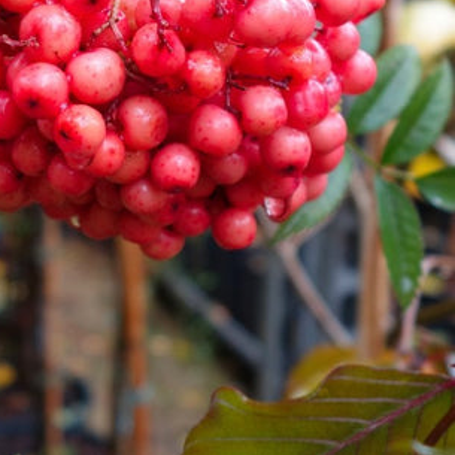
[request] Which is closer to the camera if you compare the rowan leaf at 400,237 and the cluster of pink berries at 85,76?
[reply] cluster of pink berries
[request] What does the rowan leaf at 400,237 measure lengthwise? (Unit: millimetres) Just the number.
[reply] 31
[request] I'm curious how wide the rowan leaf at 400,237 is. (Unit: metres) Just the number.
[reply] 0.010
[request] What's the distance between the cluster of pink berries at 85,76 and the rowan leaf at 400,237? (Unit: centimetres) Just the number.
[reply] 12.9
